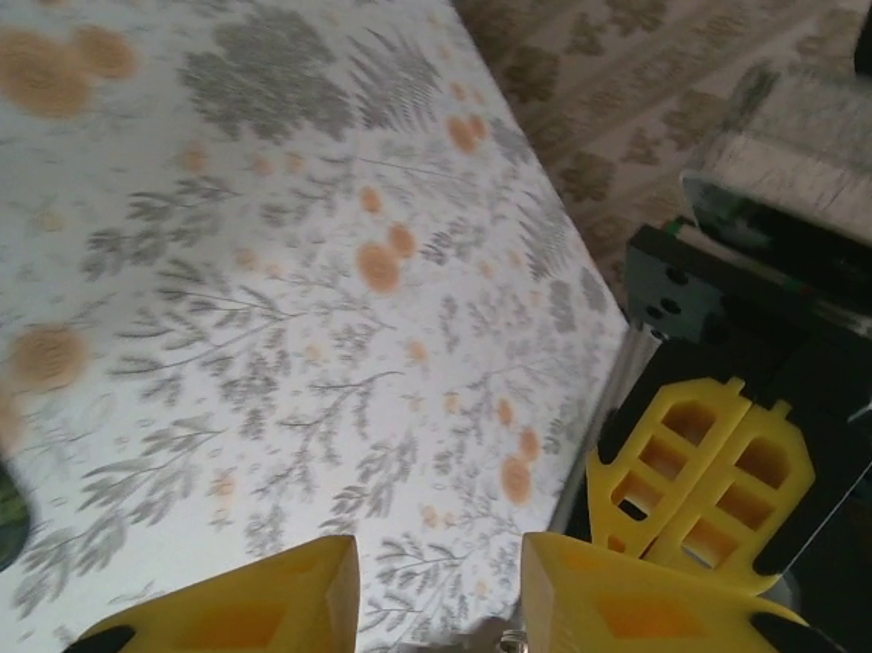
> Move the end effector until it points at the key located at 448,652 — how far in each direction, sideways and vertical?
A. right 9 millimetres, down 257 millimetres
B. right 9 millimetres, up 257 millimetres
A
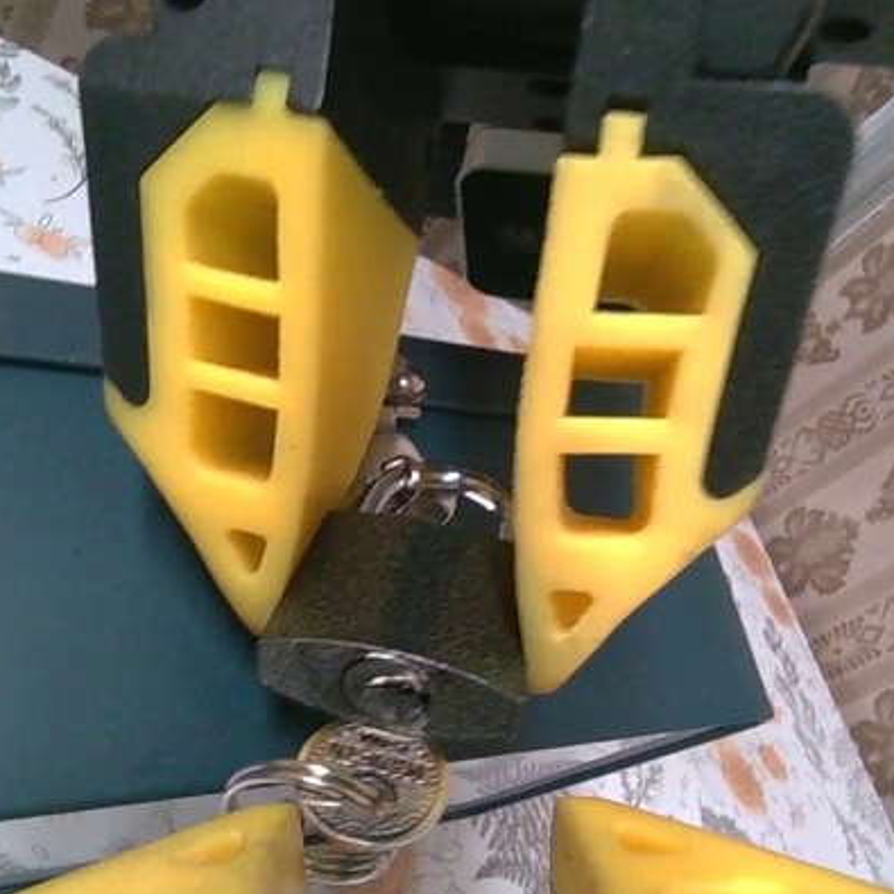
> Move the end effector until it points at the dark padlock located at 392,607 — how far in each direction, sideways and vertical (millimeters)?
left 4 millimetres, up 19 millimetres
